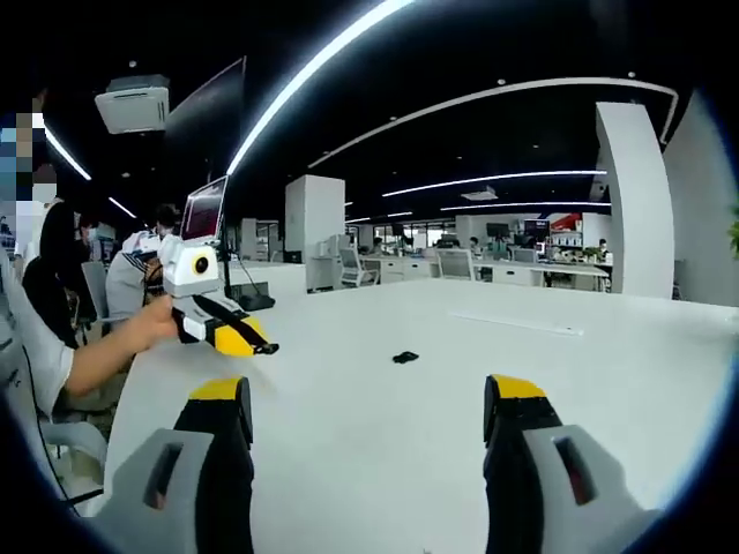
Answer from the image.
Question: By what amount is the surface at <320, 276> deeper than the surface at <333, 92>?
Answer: 2.83 m

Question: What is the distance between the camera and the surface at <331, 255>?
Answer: 4.71 m

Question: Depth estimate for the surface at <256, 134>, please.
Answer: 2.84 m

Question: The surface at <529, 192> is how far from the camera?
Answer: 4.05 m

